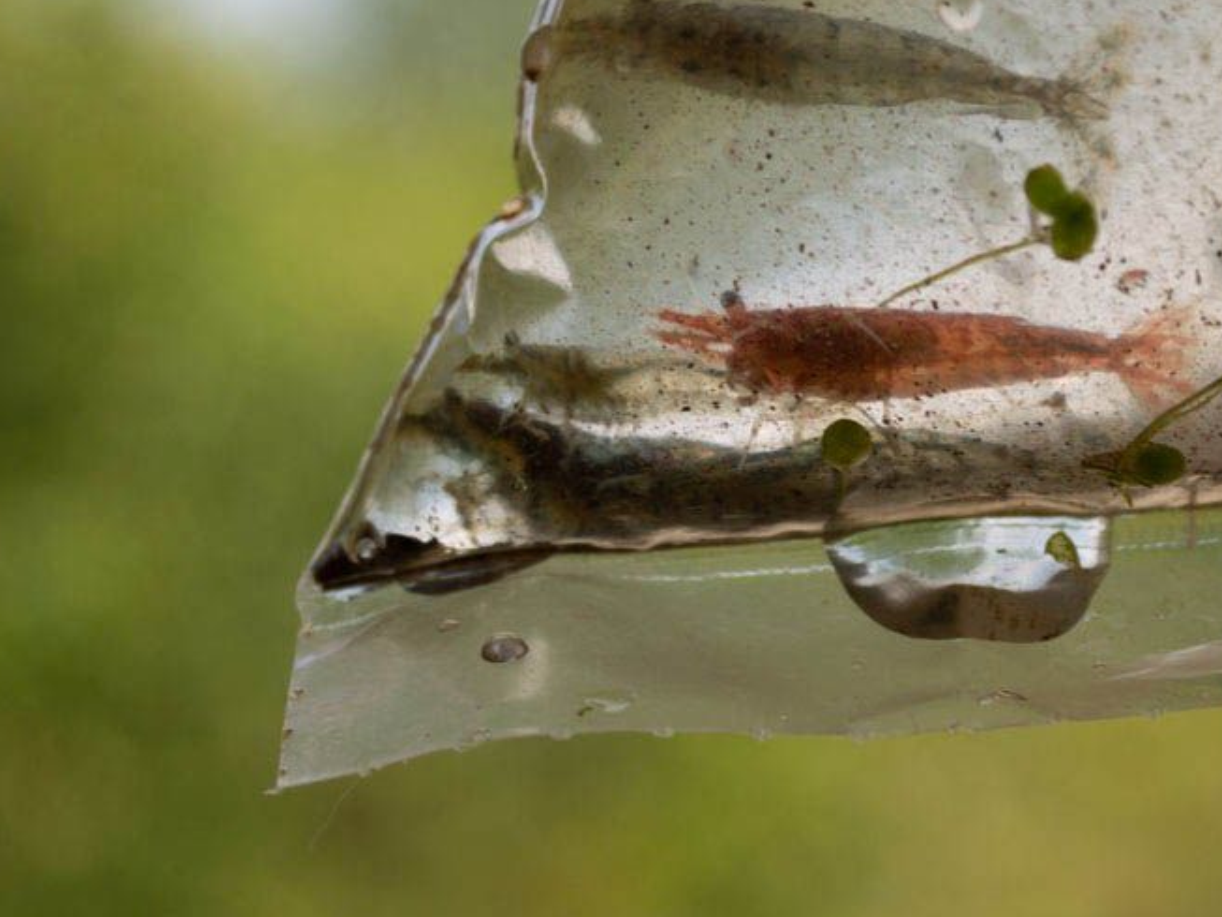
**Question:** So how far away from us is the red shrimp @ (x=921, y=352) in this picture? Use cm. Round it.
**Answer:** That's 12 centimeters.

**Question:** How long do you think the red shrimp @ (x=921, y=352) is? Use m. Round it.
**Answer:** Roughly 0.02 meters.

